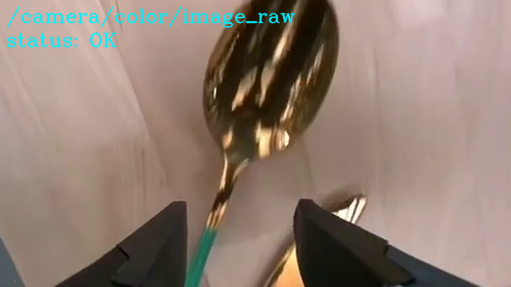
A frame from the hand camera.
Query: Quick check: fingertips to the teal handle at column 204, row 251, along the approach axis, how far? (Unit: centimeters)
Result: about 1.5 cm
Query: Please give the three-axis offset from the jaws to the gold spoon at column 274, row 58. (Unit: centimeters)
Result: right 0.9 cm, up 4.8 cm, forward 0.6 cm
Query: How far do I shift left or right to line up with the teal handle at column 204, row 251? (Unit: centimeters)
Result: left 1.1 cm
